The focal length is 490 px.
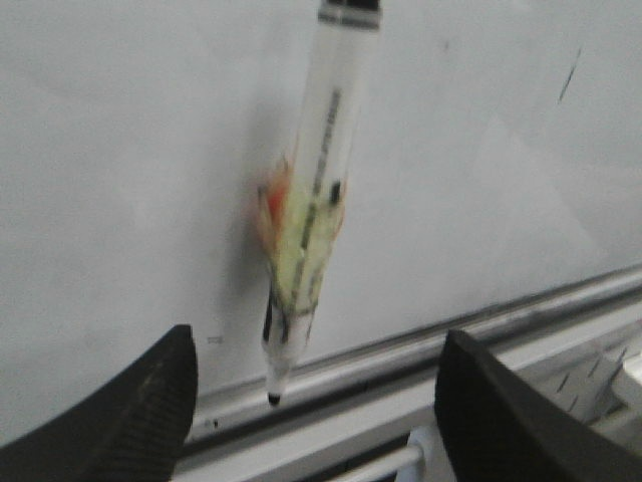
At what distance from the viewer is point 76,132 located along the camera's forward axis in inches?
4.31

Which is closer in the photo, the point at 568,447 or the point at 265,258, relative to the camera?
the point at 568,447

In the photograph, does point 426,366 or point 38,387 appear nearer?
point 38,387

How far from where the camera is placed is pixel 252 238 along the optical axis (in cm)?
14.6

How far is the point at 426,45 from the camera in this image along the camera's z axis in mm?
144

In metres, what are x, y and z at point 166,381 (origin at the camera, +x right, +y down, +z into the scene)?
(-0.027, 0.028, 0.088)

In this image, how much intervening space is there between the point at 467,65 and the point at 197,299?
110 millimetres

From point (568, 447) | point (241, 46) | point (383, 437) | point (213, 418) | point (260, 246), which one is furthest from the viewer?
point (383, 437)

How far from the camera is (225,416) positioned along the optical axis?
0.178 metres

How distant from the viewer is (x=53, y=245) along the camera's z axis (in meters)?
0.119

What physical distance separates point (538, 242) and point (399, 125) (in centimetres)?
11.3

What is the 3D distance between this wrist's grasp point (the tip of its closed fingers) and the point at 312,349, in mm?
70

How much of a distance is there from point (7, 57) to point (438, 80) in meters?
0.112

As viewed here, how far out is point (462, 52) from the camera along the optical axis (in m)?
0.152

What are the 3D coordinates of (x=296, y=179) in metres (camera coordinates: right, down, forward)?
(-0.007, -0.011, 0.132)

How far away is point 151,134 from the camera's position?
0.117 m

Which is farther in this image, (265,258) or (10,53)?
(265,258)

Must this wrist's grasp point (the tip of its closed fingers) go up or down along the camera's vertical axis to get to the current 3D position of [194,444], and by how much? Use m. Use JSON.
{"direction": "down", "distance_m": 0.047}

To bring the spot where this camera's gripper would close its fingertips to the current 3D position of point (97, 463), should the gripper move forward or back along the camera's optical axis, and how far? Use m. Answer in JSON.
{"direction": "back", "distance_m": 0.053}

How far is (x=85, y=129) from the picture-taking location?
11.0cm

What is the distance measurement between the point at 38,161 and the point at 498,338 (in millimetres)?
224

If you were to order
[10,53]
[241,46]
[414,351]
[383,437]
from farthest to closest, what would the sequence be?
[383,437], [414,351], [241,46], [10,53]

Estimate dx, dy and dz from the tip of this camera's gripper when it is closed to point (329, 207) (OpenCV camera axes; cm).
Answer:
(0.3, -3.7, 1.7)

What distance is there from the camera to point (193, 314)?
0.149m

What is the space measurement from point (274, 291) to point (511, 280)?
5.30 inches

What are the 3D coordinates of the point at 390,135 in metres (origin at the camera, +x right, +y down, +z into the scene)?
(0.021, -0.027, 0.153)

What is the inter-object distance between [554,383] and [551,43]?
0.902 feet
